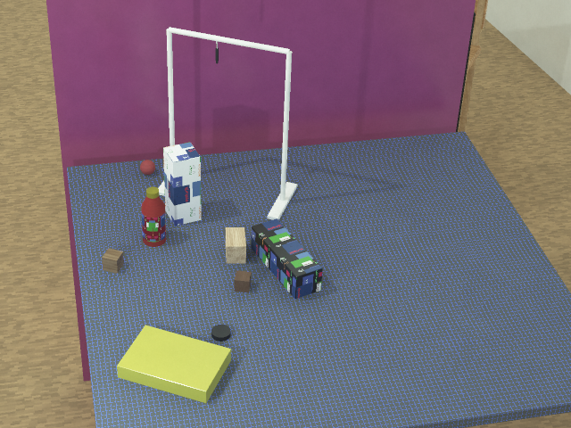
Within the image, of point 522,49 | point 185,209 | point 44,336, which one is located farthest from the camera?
point 522,49

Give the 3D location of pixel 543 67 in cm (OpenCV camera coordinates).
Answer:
(123.2, -70.0, 526.4)

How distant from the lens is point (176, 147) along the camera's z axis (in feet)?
8.74

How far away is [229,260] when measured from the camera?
8.552 ft

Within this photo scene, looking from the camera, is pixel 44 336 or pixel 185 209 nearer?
pixel 185 209

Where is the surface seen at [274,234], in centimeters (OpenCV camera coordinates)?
(-2.6, 4.9, 260.0)

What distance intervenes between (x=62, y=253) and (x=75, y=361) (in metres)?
0.57

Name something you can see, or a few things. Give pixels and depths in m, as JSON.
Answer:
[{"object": "cap", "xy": [220, 333], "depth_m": 2.400}]

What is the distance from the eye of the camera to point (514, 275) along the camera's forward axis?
8.584 ft

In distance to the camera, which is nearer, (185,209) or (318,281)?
(318,281)

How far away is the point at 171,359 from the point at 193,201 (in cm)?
52.8

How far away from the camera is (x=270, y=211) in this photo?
2.77 metres

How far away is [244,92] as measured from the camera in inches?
118.09

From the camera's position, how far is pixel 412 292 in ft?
8.37

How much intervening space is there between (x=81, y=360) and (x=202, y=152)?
33.38 inches

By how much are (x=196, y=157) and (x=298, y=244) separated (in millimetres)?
324

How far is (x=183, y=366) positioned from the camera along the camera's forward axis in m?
2.28

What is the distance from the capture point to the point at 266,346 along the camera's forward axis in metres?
2.39
